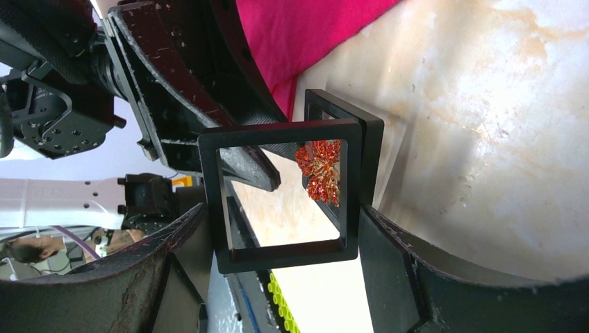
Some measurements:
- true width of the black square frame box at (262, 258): 0.067 meters
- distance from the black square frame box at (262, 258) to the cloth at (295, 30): 0.162 meters
